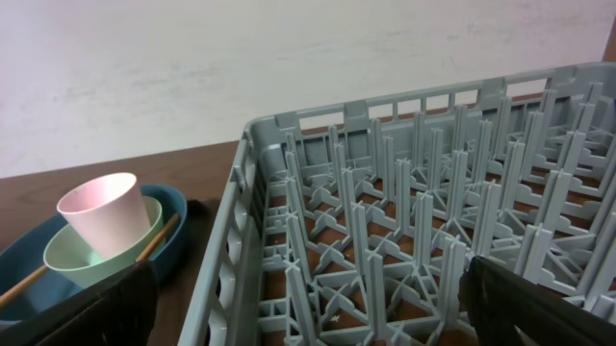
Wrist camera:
Prompt: If only the gripper can be moved, which way, left or right, should it go in the camera image to line up with the pink cup?
Response: left

Prompt: Of two statements, 'the green bowl at (71, 259) is left of the centre' and 'the green bowl at (71, 259) is right of the centre', which is true, the first or the second?
Response: the first

